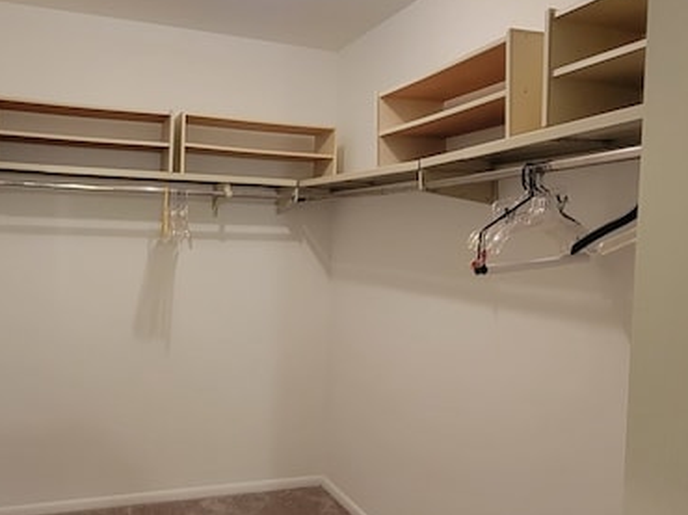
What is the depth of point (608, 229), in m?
1.816
